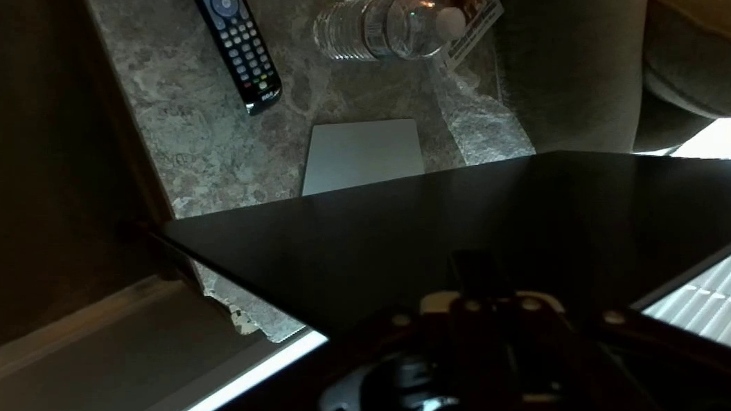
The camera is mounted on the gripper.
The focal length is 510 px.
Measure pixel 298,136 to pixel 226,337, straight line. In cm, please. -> 38.5 cm.
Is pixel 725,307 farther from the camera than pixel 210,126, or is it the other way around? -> Pixel 725,307.
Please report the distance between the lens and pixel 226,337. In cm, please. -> 80.8 cm.
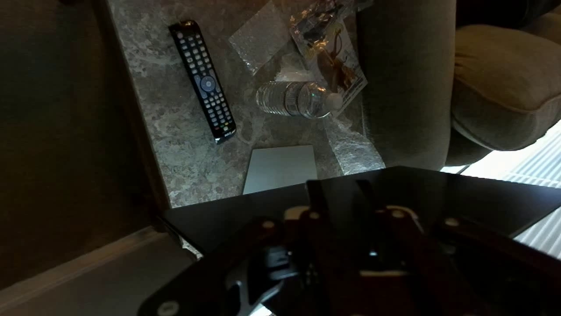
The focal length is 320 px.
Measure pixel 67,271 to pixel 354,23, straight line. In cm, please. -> 106.6 cm.
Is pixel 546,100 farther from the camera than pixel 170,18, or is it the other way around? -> Pixel 546,100.
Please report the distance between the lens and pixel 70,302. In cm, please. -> 82.8 cm.
